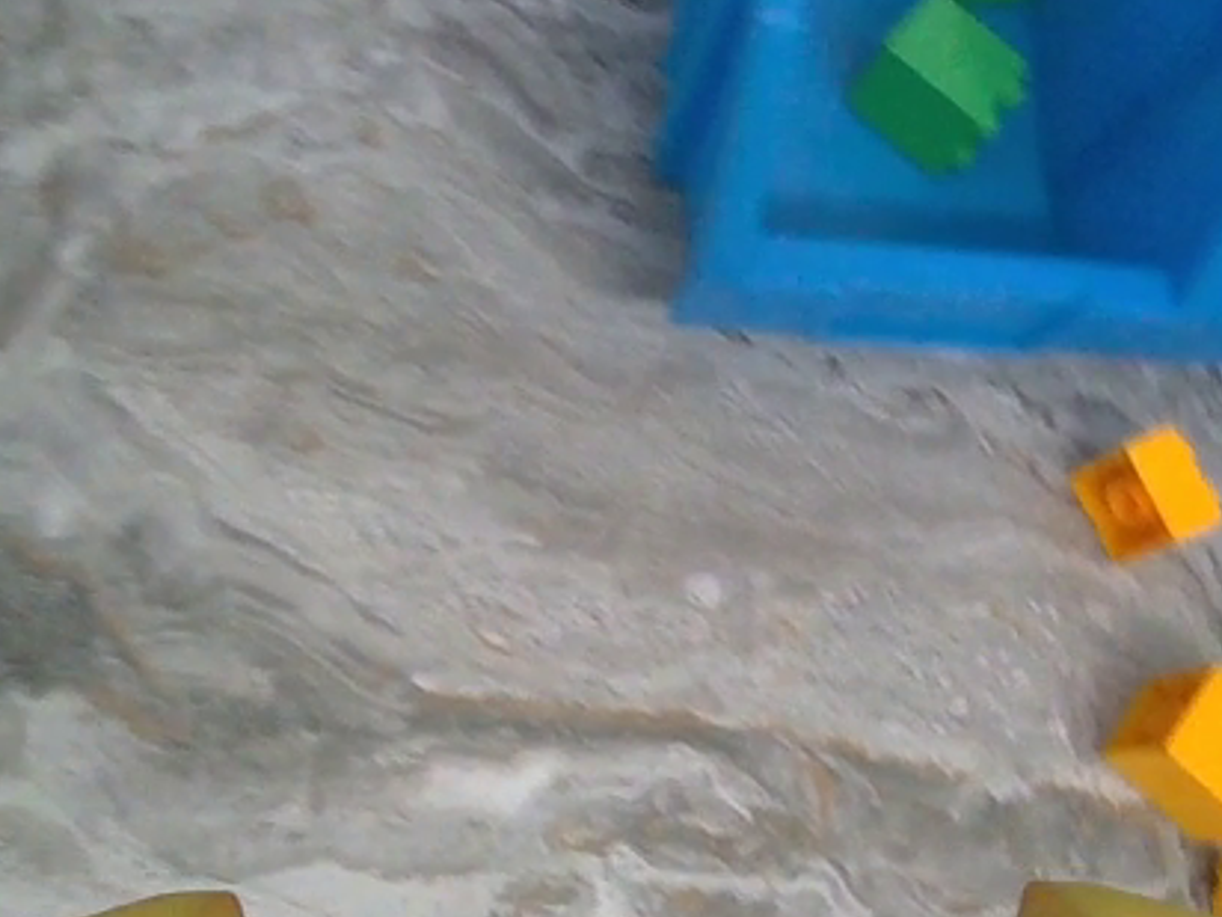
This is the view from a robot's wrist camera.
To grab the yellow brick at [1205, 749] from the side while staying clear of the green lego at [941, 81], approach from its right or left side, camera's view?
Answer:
right
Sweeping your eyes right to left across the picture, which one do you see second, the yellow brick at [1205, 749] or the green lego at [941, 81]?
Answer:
the green lego
